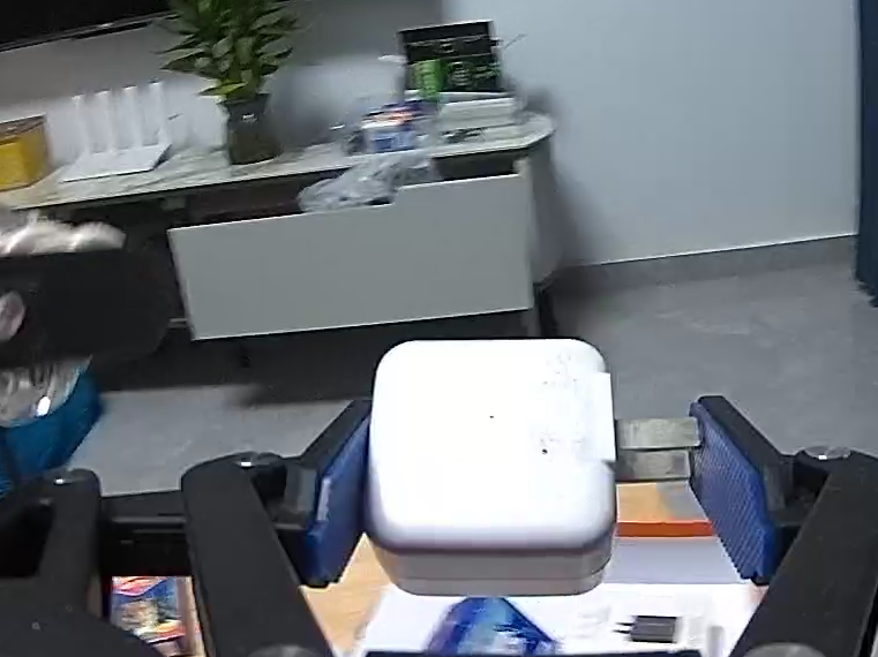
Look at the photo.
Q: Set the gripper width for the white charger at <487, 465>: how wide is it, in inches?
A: about 1.4 inches
